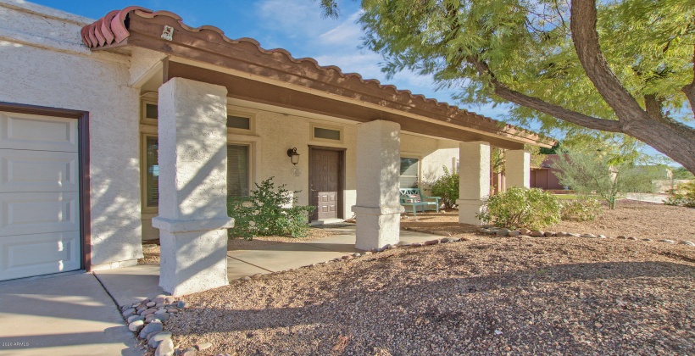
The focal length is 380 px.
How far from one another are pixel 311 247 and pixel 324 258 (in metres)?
0.89

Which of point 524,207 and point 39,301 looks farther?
point 524,207

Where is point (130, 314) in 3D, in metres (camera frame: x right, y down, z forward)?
(-1.90, 1.19, 3.30)

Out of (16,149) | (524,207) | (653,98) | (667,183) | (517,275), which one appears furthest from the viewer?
(667,183)

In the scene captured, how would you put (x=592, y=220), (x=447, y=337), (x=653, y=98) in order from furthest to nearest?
(x=592, y=220)
(x=653, y=98)
(x=447, y=337)

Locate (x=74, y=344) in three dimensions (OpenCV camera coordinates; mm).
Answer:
(-2009, 1224, 2773)

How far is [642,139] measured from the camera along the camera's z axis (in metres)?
4.18

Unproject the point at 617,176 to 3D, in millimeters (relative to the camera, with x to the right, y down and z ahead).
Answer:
(8780, -41, 12273)

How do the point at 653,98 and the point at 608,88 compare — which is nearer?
the point at 608,88

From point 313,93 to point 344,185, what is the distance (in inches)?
210

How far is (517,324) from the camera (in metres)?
2.60

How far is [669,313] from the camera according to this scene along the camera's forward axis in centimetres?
258

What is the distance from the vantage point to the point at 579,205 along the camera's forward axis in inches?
382

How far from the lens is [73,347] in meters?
2.73

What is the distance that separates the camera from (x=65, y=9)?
4.54 m

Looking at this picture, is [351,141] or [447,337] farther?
[351,141]

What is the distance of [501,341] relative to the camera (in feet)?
8.05

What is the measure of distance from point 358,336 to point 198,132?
255 cm

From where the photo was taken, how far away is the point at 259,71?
13.2 feet

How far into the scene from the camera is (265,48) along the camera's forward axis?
4.03 meters

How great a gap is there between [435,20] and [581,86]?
7.31ft

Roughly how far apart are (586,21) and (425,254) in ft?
10.7

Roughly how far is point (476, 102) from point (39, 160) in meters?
6.12
